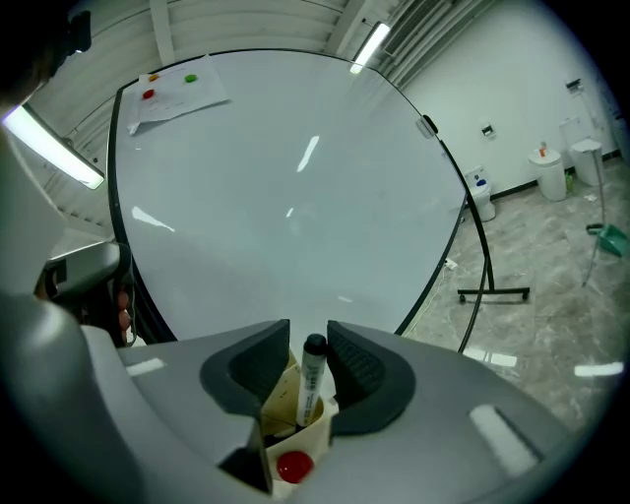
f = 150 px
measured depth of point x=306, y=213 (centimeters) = 21.2
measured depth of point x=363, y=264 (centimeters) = 23.6
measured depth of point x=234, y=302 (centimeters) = 16.0
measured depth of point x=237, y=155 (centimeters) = 18.7
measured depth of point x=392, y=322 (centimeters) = 24.4
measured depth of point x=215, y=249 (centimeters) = 16.2
